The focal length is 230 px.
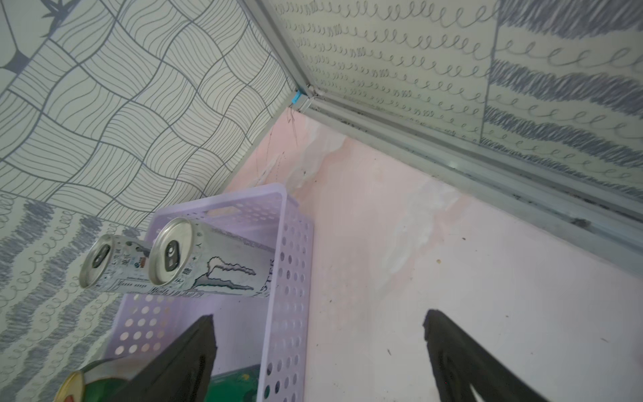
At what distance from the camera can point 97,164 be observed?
0.325 metres

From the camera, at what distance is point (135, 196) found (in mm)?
374

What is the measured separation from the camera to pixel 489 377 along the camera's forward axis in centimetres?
6.0

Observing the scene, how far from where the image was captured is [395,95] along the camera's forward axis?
0.333 meters

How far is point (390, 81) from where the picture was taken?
311 millimetres

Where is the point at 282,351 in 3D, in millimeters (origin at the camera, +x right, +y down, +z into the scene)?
(-33, 134, 209)

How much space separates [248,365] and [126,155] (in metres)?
0.332

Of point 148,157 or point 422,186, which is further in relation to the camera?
point 148,157

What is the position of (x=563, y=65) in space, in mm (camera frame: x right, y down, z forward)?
(179, -89, 164)

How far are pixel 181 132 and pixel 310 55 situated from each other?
0.257 m

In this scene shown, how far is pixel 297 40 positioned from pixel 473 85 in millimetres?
293

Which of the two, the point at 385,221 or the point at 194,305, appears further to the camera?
the point at 194,305

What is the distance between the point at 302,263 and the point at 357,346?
0.098 metres

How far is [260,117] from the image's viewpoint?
0.459 meters

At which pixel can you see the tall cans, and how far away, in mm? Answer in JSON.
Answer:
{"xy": [215, 268], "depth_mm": 194}

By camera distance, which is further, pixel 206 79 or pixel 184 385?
pixel 206 79

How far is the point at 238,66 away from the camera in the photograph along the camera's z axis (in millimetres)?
393

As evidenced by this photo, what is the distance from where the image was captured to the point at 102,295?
413 mm
